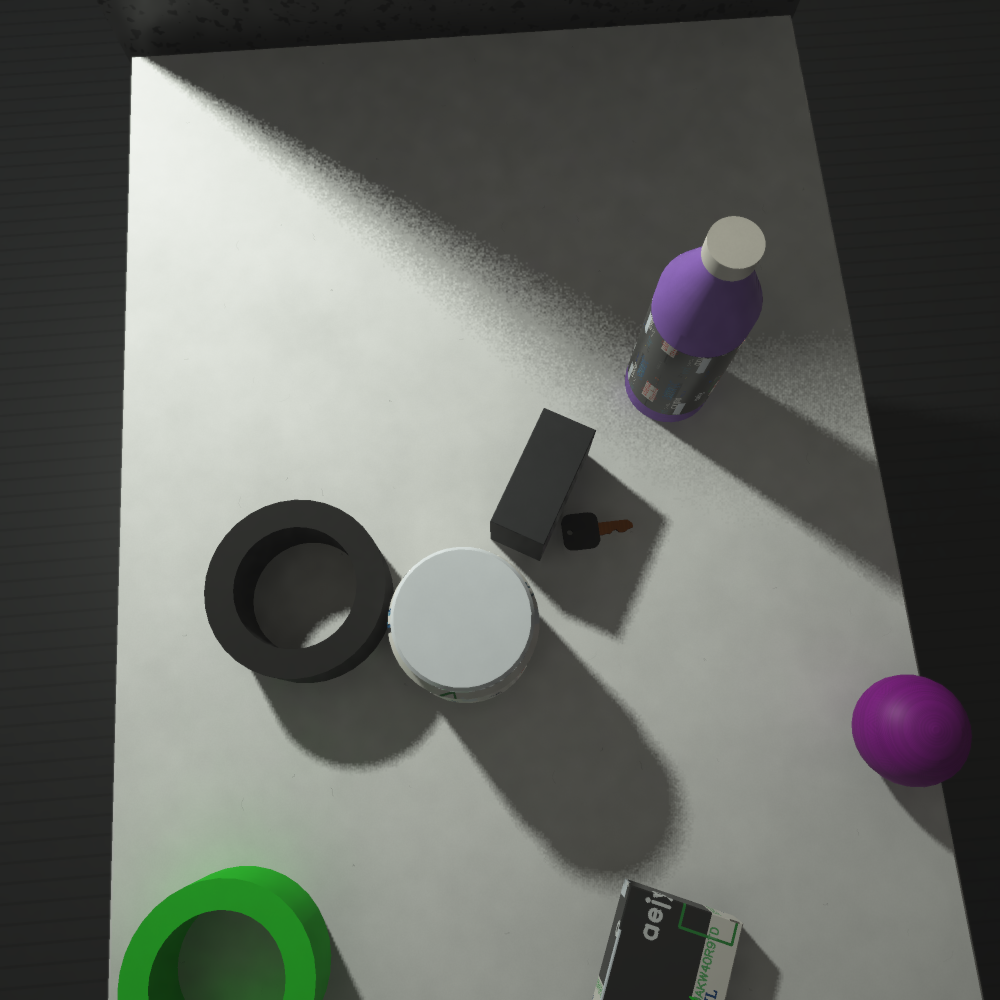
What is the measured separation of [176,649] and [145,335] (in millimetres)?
228

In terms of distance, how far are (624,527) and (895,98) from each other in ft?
4.58

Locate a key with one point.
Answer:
(588, 530)

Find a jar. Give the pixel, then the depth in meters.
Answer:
(463, 624), 0.499 meters

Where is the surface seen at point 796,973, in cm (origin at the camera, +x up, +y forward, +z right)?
(-28.7, 54.2, 18.0)

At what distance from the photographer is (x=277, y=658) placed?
1.771 ft

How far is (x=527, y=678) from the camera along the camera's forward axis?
585 mm

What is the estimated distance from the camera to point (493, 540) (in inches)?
23.93

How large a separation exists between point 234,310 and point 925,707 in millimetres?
527

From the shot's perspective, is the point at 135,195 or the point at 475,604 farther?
the point at 135,195

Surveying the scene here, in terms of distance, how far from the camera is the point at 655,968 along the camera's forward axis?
51.9 centimetres

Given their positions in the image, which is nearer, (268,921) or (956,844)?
(268,921)

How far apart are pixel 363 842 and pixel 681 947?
0.658ft

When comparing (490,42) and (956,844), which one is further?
(956,844)

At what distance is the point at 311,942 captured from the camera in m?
0.50

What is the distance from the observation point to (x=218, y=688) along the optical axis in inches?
22.92

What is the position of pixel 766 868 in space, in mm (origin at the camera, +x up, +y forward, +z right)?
(-230, 556, 166)

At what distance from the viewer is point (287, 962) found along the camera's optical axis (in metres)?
0.50

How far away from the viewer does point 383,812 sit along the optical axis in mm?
563
